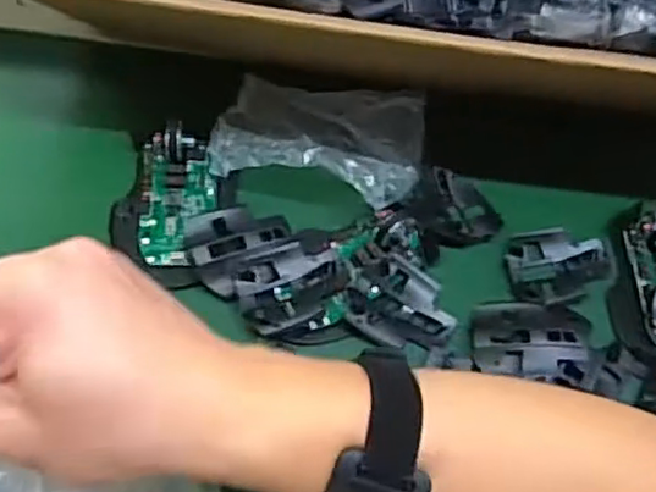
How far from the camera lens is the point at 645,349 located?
0.460 meters

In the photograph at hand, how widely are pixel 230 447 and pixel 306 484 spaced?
0.099ft

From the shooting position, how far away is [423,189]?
50.2cm

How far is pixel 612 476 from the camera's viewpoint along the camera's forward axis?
278 millimetres

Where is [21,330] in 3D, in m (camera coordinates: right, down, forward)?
(-0.099, 0.027, 0.259)

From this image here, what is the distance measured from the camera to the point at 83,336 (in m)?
0.259

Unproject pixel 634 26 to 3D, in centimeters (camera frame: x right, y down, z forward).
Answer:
(19.2, -13.8, 47.7)

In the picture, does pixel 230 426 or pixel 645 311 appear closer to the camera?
pixel 230 426

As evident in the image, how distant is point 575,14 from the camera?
0.477 m

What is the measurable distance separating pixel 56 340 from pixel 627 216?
0.384 meters

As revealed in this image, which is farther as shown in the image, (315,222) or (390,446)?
(315,222)

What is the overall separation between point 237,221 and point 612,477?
0.882ft

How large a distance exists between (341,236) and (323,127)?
3.23 inches

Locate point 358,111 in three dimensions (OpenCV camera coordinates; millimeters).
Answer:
(20, -88, 510)

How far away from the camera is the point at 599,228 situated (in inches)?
20.24

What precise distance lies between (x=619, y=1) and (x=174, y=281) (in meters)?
0.324

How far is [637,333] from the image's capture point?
46.8 centimetres

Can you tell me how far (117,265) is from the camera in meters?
0.291

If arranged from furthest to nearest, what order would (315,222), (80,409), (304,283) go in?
(315,222), (304,283), (80,409)

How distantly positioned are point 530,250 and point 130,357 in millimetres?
307

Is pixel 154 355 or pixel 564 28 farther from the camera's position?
pixel 564 28

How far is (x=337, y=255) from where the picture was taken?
1.532 ft

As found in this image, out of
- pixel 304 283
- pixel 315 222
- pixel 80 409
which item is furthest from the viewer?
pixel 315 222
